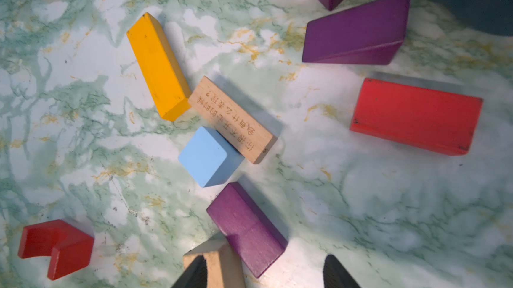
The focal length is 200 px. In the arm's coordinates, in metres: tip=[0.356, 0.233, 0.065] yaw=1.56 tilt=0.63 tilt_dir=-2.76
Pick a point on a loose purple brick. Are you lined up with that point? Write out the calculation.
Loose purple brick: at (247, 229)
Where the gripper would land if lowered straight down: (278, 238)
Offset right in the picture ≈ -0.022 m
Offset up in the picture ≈ 0.005 m
Picture right, in the arm's axes = (cos(yaw), sin(yaw)) = (cos(1.56), sin(1.56)) = (0.011, 1.000)
Picture up, in the arm's axes = (-sin(yaw), cos(yaw)) = (-1.000, 0.011)
Move = offset right × picture right + offset up × picture up = -0.022 × (0.011, 1.000) + 0.005 × (-1.000, 0.011) = (-0.005, -0.022) m
Goal = tip + move = (0.356, 0.233) + (-0.005, -0.022) = (0.351, 0.211) m
Distance to move = √((-0.005)² + (-0.022)²) = 0.023 m
Lined up (within 0.02 m)? 0.023 ≥ 0.02, so no
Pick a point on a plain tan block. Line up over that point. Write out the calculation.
Plain tan block: at (225, 274)
Where the gripper would land if lowered straight down: (278, 238)
Offset right in the picture ≈ -0.035 m
Offset up in the picture ≈ -0.022 m
Picture right, in the arm's axes = (cos(yaw), sin(yaw)) = (cos(1.56), sin(1.56)) = (0.011, 1.000)
Picture up, in the arm's axes = (-sin(yaw), cos(yaw)) = (-1.000, 0.011)
Move = offset right × picture right + offset up × picture up = -0.035 × (0.011, 1.000) + (-0.022) × (-1.000, 0.011) = (0.022, -0.035) m
Goal = tip + move = (0.356, 0.233) + (0.022, -0.035) = (0.378, 0.198) m
Distance to move = √(0.022² + (-0.035)²) = 0.041 m
Lined up before moving (within 0.02 m)? 0.041 ≥ 0.02, so no
